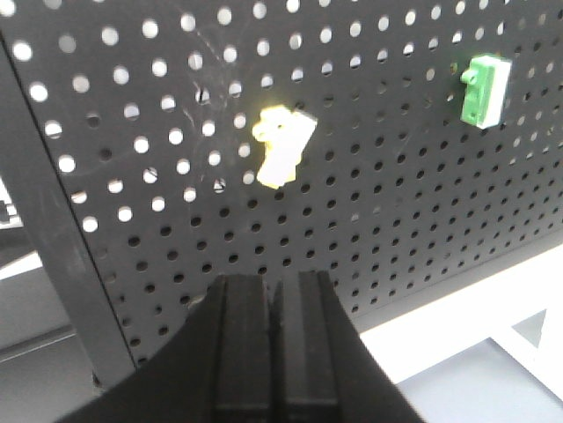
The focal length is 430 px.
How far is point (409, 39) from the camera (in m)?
0.224
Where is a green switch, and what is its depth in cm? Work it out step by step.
Location: (486, 77)
Edge pixels: (475, 125), (489, 54)
Size in the image = √((489 - 475)² + (125 - 54)²) = 72 px
Real size ≈ 3.8 cm
Distance from the camera = focal length · real size / size in the image = 430 · 3.8 / 72 = 22.7 cm
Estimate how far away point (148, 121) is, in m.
0.191
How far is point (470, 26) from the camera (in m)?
0.236
